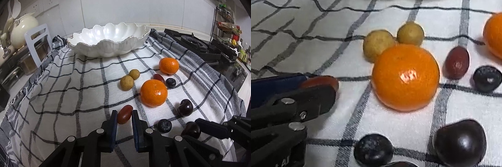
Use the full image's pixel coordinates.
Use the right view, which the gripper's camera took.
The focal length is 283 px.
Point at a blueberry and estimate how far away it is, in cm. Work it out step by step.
Location: (374, 151)
Opposite edges: (355, 159), (391, 142)
Size in the image = sqrt((391 - 355)^2 + (159 - 142)^2) = 40 px
Actual size ≈ 2.2 cm
Depth = focal length * actual size / size in the image = 283 * 2.2 / 40 = 15.6 cm
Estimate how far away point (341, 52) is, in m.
0.24
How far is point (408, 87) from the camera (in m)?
0.17
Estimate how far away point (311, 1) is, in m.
0.33
